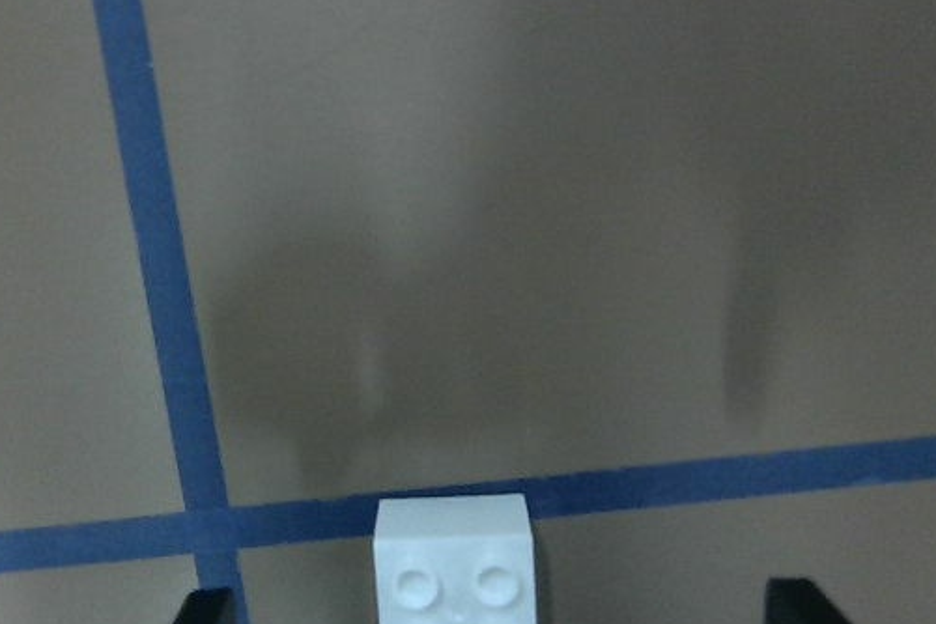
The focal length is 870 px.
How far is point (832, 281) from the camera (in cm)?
17.6
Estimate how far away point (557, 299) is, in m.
0.18
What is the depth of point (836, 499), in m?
0.18
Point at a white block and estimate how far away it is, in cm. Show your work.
Position in the image: (453, 559)
Endpoints: (377, 593), (534, 586)
Size in the image = sqrt((534 - 377)^2 + (593 - 586)^2) = 157 px
Real size ≈ 3.1 cm
Distance = focal length * real size / size in the image = 870 * 3.1 / 157 = 17.2 cm
